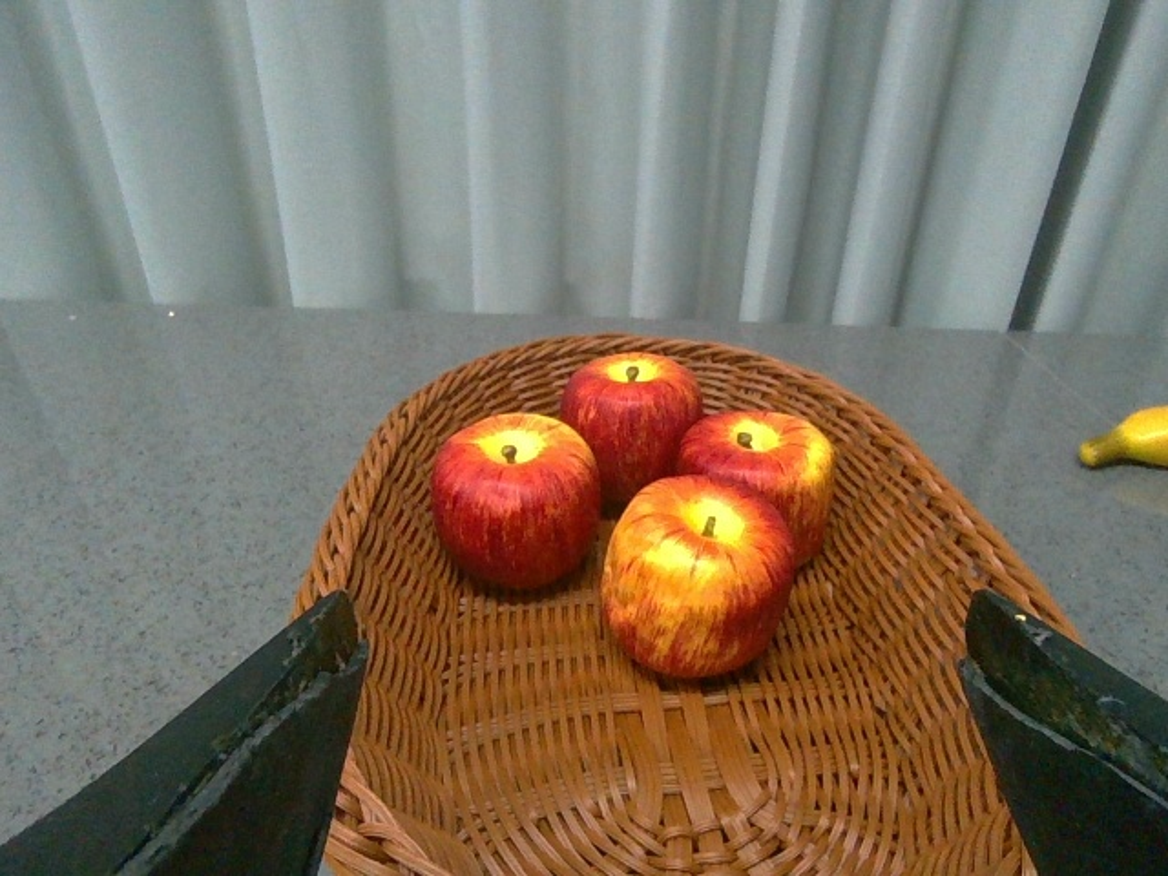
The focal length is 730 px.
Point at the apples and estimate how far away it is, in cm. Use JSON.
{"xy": [699, 572], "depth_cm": 24.2}
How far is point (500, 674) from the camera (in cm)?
27.2
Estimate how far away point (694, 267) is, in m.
0.654
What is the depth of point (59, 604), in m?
0.319
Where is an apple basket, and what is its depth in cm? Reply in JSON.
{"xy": [393, 548], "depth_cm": 28.2}
